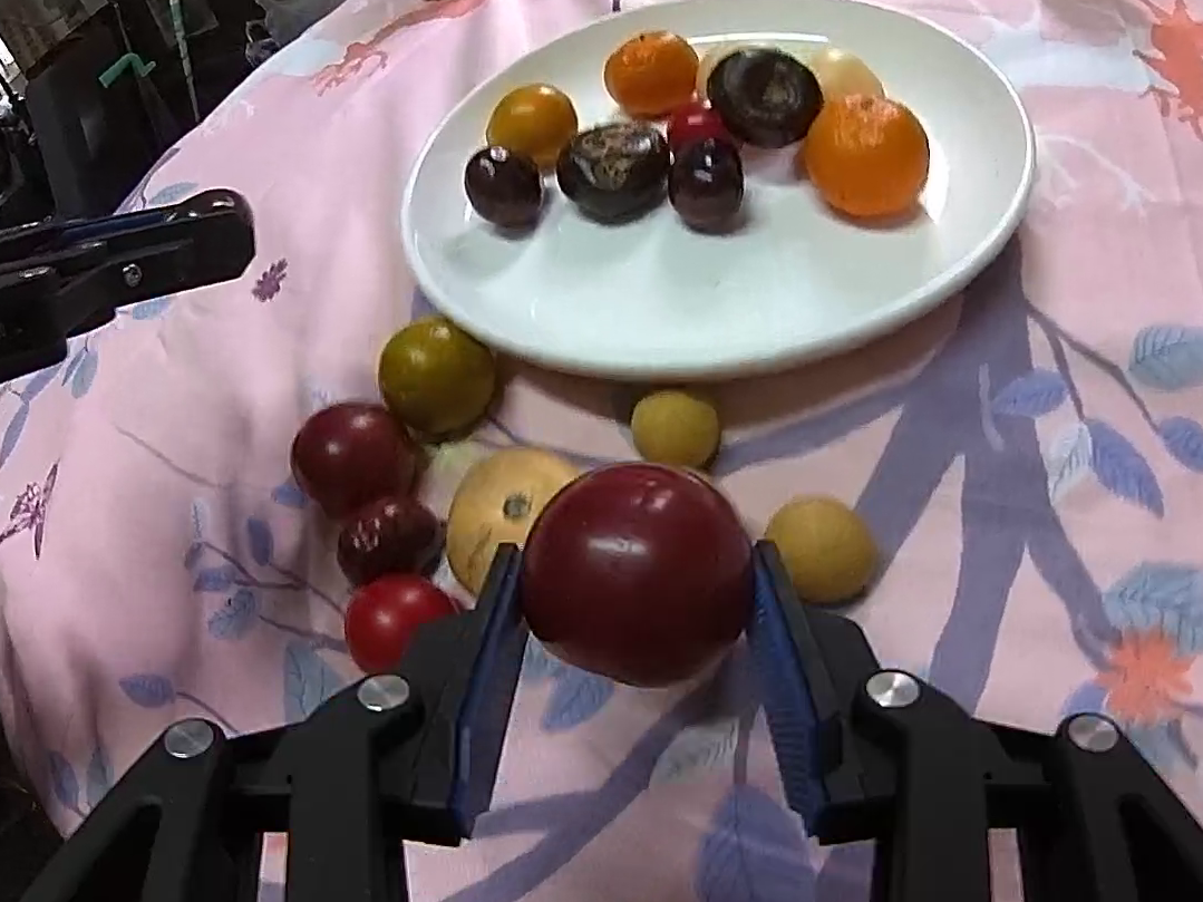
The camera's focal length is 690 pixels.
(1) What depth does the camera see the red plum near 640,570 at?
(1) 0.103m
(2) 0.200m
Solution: 1
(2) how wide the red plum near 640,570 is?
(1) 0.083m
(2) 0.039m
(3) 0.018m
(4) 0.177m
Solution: 2
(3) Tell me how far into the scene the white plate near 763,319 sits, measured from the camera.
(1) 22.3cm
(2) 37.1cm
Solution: 1
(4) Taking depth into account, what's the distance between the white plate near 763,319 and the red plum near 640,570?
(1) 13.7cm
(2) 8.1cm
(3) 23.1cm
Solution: 1
